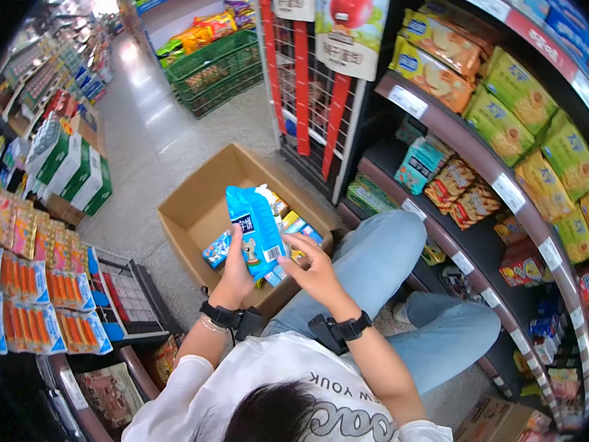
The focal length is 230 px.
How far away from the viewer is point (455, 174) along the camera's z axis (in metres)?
0.49

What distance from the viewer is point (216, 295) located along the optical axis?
365mm

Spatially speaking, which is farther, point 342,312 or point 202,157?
point 202,157

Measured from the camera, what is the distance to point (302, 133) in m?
0.75

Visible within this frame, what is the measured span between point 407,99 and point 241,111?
1195 millimetres

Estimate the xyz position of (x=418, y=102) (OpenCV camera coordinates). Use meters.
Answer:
(0.245, -0.239, 0.361)

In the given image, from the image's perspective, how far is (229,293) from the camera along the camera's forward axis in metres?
0.36

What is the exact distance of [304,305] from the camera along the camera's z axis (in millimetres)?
481

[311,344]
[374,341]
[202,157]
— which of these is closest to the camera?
[374,341]

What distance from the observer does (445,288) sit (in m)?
0.73

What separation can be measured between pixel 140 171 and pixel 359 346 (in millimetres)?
1581

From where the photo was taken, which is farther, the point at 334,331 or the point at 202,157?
the point at 202,157

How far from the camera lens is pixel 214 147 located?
125.9cm

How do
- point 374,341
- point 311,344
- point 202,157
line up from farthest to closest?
point 202,157 > point 311,344 > point 374,341

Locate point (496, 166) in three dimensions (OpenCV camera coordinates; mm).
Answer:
(380, -104, 292)

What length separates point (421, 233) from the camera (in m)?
0.48

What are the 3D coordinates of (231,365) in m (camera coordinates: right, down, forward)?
(-0.099, 0.219, 0.288)

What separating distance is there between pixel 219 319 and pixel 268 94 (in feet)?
2.50

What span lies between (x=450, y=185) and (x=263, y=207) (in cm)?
47.9

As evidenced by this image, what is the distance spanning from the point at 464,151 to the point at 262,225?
1.303 ft

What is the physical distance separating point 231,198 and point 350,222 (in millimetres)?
691

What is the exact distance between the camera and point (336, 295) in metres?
0.33
